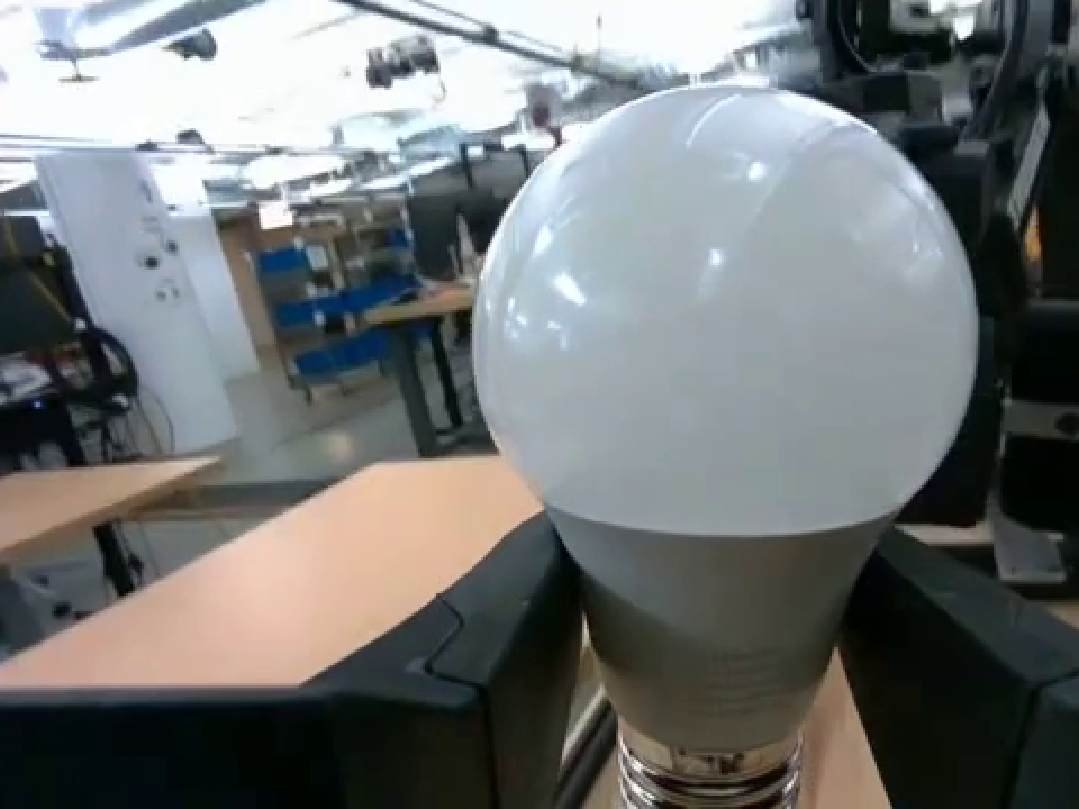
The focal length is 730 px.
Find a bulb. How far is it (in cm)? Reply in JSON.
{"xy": [727, 333], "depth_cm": 6.9}
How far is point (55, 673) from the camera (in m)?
0.78
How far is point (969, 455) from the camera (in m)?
0.19
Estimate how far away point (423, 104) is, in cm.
493.2
